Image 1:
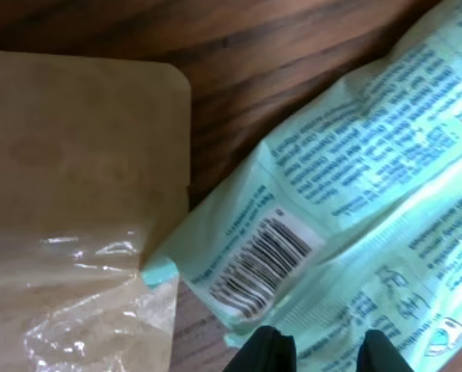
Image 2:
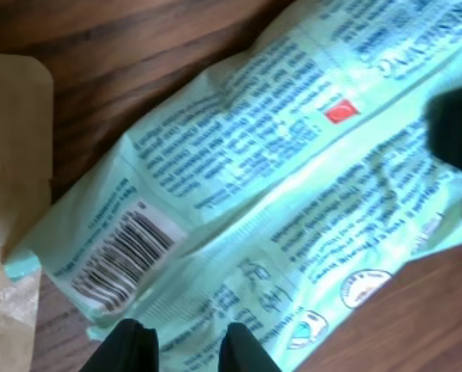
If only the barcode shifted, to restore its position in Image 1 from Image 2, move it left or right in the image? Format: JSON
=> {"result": "right"}
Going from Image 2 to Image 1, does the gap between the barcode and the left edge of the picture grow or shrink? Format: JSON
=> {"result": "grow"}
